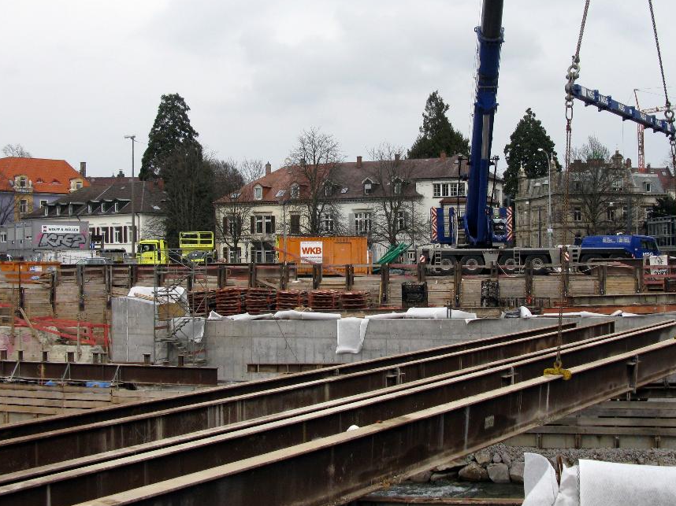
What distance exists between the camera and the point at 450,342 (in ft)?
66.0

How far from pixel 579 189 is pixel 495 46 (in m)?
45.2

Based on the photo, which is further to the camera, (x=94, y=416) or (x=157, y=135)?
(x=157, y=135)

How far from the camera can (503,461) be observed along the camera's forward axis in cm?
1510

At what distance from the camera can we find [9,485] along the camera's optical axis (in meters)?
6.09

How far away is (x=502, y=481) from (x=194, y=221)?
5467 cm

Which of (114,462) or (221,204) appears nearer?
(114,462)

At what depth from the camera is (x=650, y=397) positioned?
1650cm

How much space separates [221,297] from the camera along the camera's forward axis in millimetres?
24417

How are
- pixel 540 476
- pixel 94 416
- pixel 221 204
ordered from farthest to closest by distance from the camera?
pixel 221 204 → pixel 94 416 → pixel 540 476

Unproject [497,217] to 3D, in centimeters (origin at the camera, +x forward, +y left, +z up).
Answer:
(3111, -632, 140)

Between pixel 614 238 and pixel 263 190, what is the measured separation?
130 feet

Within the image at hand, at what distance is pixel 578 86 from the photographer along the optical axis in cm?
4249

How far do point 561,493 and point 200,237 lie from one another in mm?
46974

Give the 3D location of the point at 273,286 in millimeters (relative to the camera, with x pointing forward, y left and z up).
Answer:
(28155, 2257, -1159)

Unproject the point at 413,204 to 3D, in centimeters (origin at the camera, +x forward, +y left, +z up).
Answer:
(6568, -627, 401)

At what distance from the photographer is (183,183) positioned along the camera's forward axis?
66585 millimetres

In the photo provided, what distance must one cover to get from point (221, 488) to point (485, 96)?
20.7 m

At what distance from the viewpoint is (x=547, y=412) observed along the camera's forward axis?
984 cm

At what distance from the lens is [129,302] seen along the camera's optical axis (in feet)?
75.7

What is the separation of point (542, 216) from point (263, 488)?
69734 mm

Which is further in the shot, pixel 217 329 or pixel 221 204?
pixel 221 204

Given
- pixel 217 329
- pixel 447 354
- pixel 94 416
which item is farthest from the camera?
pixel 217 329
